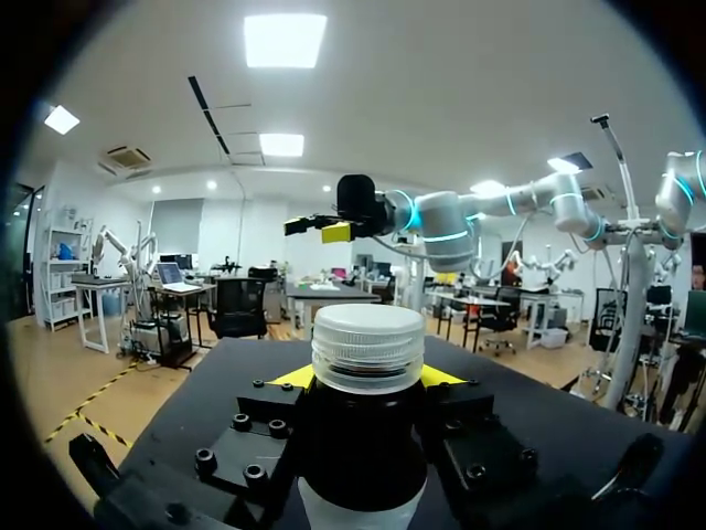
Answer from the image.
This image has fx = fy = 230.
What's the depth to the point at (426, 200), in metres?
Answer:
roughly 0.453 m
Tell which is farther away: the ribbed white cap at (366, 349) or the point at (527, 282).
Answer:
the point at (527, 282)
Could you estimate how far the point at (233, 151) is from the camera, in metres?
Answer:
roughly 2.170 m
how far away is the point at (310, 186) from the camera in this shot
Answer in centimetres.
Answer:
roughly 322.2 cm
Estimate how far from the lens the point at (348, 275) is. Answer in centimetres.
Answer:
roughly 410.6 cm
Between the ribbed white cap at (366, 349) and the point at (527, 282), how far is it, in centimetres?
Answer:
roughly 497.8 cm
